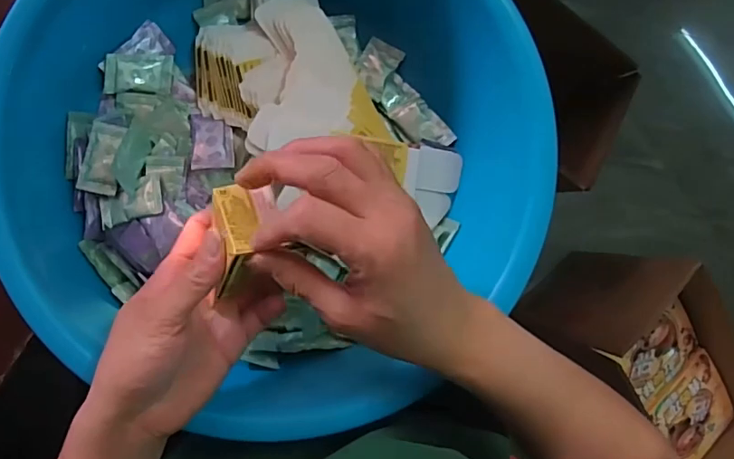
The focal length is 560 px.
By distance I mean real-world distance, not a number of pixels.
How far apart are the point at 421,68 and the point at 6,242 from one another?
0.334 metres

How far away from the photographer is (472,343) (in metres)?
0.299

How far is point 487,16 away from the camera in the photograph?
361 mm

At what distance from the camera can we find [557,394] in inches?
12.19

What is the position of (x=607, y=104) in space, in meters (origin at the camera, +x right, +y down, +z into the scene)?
(0.329, -0.179, 0.701)

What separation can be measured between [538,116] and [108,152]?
0.310 meters

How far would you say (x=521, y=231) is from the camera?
0.383m

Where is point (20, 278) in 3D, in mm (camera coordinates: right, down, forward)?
(-210, 24, 292)

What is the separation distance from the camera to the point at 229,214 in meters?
0.296

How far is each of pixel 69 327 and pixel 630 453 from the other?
1.248ft

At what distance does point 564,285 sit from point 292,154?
833 millimetres

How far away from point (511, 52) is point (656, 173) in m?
0.953

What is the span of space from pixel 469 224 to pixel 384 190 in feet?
0.507

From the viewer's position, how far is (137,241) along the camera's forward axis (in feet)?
1.269

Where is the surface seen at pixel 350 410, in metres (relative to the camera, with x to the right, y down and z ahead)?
(-0.010, 0.120, 0.356)

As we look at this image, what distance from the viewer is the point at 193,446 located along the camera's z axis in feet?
1.272

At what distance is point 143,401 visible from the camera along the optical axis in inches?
10.48

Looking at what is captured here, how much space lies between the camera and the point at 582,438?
310 mm
